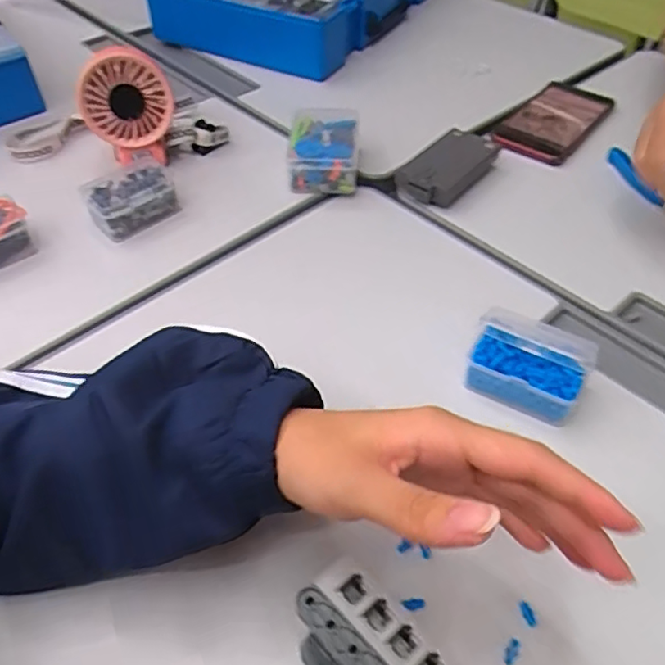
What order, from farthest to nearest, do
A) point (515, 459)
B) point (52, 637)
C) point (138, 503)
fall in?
point (52, 637), point (138, 503), point (515, 459)

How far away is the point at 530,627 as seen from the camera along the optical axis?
0.311 m

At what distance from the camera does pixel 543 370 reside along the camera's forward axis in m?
0.393

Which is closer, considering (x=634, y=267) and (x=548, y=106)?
(x=634, y=267)

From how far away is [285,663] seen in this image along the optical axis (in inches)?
12.00

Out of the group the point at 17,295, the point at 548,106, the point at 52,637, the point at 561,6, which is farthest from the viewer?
the point at 561,6

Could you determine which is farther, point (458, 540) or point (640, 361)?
point (640, 361)

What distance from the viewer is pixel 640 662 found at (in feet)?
0.991

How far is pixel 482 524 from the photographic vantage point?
202mm

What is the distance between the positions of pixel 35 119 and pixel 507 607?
64.8cm

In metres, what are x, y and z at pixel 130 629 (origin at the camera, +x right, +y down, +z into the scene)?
(-0.104, 0.153, 0.311)

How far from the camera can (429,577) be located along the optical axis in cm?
32.8

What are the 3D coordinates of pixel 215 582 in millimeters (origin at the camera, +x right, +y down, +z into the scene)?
(-63, 136, 328)

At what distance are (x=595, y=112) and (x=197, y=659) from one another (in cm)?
64.0

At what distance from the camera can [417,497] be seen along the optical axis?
224mm

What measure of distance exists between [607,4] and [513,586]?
4.738ft

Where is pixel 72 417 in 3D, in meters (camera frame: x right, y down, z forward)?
(-0.127, 0.041, 0.295)

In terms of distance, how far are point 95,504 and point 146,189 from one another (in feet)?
1.027

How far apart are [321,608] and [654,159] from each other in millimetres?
406

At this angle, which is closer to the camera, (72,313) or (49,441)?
(49,441)

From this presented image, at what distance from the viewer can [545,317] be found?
0.461m

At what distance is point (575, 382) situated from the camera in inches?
15.07

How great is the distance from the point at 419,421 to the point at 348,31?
614 mm
